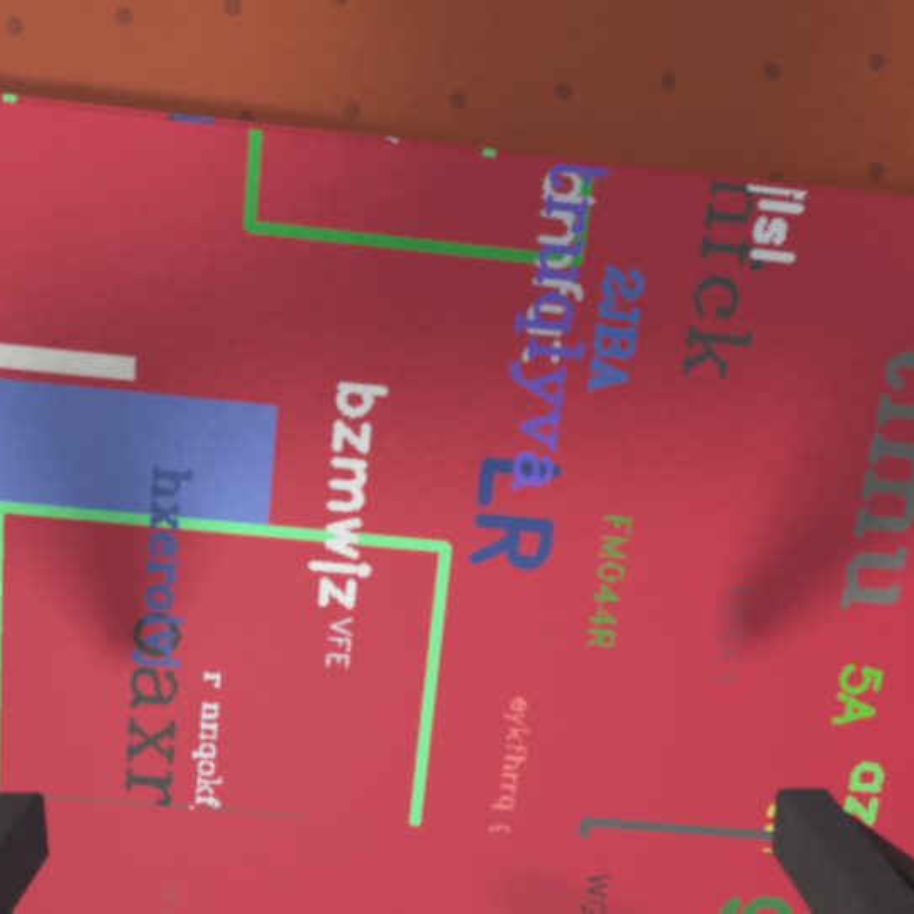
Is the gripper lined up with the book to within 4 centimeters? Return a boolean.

true

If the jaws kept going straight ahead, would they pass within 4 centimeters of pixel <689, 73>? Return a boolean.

false

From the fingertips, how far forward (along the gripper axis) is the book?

~3.0 centimeters

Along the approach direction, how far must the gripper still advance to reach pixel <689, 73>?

~4.1 centimeters

